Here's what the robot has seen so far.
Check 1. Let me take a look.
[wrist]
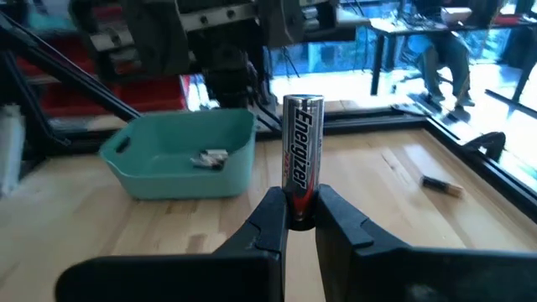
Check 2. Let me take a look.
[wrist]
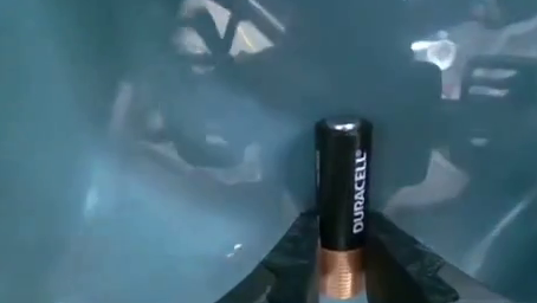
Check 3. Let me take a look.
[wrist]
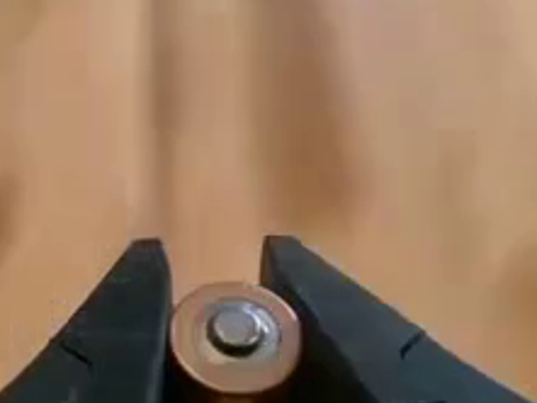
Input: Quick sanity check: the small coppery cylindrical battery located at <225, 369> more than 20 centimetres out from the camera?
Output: No
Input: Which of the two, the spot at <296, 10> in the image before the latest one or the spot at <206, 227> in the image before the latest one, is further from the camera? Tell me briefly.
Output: It's the spot at <206, 227> in the image before the latest one.
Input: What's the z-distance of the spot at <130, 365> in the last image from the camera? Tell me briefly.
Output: 7 centimetres.
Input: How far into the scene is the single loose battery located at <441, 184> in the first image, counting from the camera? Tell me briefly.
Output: About 36 centimetres from the camera.
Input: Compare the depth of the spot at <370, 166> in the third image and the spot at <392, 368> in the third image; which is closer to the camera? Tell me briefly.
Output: The spot at <392, 368> in the third image is in front.
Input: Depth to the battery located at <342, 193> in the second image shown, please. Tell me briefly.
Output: Roughly 9 centimetres from the viewpoint.
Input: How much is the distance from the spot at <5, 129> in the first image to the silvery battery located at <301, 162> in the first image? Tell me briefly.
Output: It's about 57 centimetres.
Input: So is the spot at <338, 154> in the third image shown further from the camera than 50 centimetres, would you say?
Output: No
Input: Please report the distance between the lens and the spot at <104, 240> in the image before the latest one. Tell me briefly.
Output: Its depth is about 13 centimetres.
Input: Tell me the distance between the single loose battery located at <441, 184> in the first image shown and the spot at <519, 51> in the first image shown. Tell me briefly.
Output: Approximately 372 centimetres.
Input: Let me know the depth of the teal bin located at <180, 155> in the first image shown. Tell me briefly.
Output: Around 48 centimetres.
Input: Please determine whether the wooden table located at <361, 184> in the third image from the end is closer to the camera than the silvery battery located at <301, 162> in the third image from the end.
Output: No
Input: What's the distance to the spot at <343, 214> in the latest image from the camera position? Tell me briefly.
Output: Close to 32 centimetres.
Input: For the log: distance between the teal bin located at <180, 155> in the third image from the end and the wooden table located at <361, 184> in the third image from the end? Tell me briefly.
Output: Estimated: 30 centimetres.
